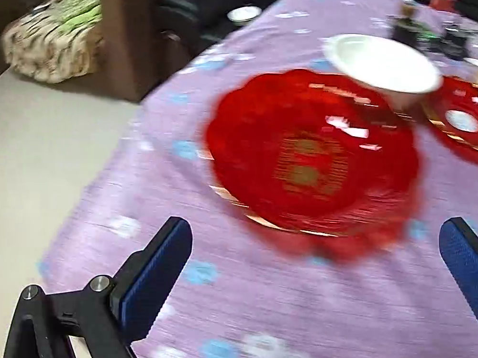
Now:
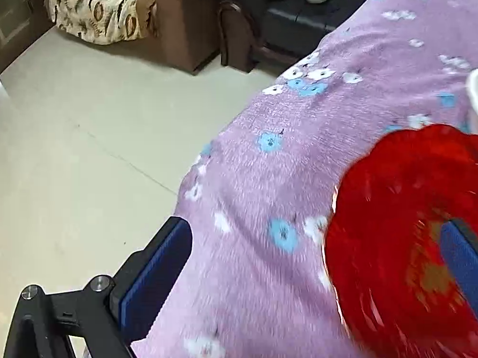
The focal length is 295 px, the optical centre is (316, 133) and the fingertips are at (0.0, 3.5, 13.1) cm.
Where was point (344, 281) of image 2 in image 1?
[224, 170]
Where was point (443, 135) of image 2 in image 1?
[301, 76]
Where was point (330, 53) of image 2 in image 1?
[229, 44]
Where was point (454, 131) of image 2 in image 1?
[310, 72]
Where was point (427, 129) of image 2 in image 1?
[287, 73]
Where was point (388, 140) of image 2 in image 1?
[254, 80]
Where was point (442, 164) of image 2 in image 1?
[302, 95]
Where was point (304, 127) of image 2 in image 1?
[205, 88]
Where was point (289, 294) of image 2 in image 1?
[187, 184]
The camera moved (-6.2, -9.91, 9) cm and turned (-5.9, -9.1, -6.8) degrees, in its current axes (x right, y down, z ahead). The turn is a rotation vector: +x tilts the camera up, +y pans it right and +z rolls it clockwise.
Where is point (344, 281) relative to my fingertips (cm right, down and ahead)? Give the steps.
Same point in image 1: (224, 170)
Lens distortion: too large to triangulate
Estimated depth: about 17.6 cm
Right of the camera: about 1.9 cm
Down from the camera: about 9.8 cm
From the fingertips = (right, down, depth) - fingertips = (1.9, 9.8, 17.6) - (0.0, 3.5, 13.1) = (1.9, 6.3, 4.5) cm
Between the fingers? no
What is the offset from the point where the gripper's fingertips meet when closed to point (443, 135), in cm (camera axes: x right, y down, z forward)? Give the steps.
Same point in image 1: (301, 76)
Lens distortion: small
Without the rotation = (301, 76) rotated by (5.9, 9.1, 6.8) degrees = (357, 45)
Disparity in y = 45 - 135 = -90 px
Pixels from centre = 45 - 133 = -88 px
Depth = (focal length * move down - pixels from centre * move ahead) / disparity = (295 * (-9.91) - (-88) * 9) / (-90) = (-2923.45 - (-792)) / (-90) = -2131.45 / (-90) = 23.7 cm
Right of the camera: about 11.0 cm
Down from the camera: about 0.2 cm
From the fingertips = (right, down, depth) - fingertips = (11.0, 0.2, 23.7) - (0.0, 3.5, 13.1) = (11.0, -3.3, 10.6) cm
Between the fingers? no
